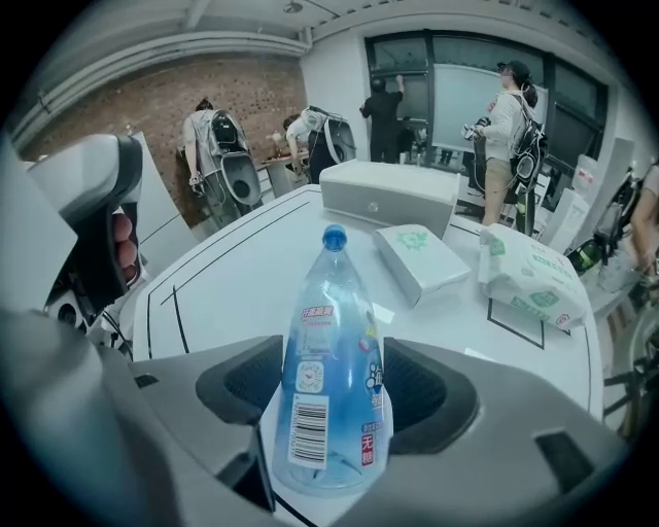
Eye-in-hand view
How far does the surface at (431,165) sit from the surface at (451,225)? Tell me briefly.
Answer:
Around 256.8 centimetres, point to point.
Please identify which of the surface at (207,209) and the surface at (451,225) is nearest the camera. Tell me briefly.
Answer:
The surface at (451,225), I think.
What is the direct line distance between the surface at (207,209) and the surface at (300,196)? Tell me briefly.
Answer:
approx 201.0 centimetres
Where along the depth axis is the surface at (461,310), counting from the camera? Tell me briefly.
Answer:
About 14.1 centimetres.
Find the distance between the surface at (345,172) and the camera. Answer in a sentence.
Answer:
It's 28.3 centimetres away.
How far into the scene is the surface at (393,203), counting from the camera? Answer in a sentence.
Answer:
It's about 21.7 centimetres away.
